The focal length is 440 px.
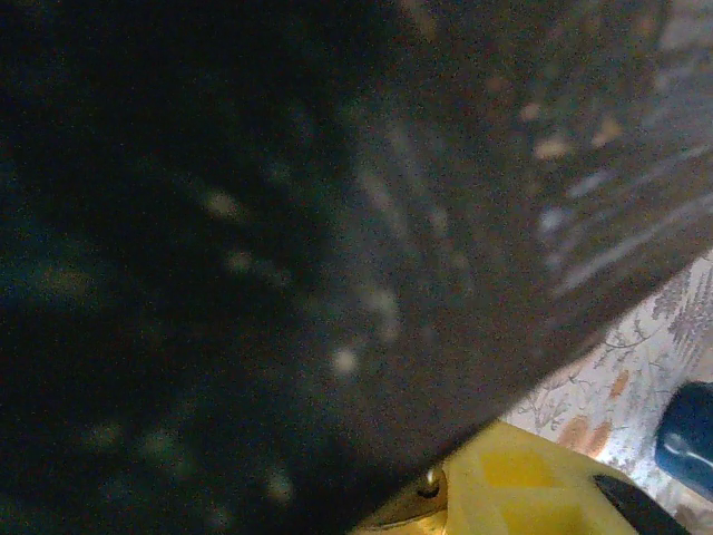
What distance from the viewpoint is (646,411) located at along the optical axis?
0.319 meters

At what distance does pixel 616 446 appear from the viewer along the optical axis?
0.301 metres

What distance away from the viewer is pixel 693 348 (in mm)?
348

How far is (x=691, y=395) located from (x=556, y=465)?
0.374 meters

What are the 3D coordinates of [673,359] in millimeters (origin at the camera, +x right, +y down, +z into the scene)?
(236, 69, 324)

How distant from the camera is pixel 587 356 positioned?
9.16 inches

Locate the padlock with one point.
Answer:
[414, 499]

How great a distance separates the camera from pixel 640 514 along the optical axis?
0.176 feet

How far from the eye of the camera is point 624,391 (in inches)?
11.08

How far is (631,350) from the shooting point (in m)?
0.268

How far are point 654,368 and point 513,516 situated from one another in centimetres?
31.1

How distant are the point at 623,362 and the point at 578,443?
57mm

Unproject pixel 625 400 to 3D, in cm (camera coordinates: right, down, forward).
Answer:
(17.7, 8.8, 28.7)

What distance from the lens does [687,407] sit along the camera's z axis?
1.112ft
